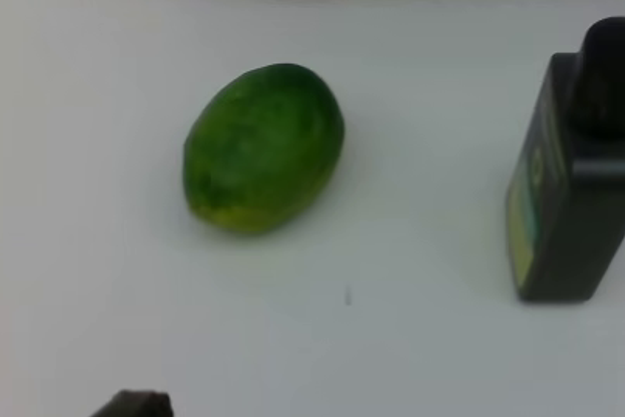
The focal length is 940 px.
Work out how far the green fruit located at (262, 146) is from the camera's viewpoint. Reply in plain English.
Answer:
That's 38.8 cm.
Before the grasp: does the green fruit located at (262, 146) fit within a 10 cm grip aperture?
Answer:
yes
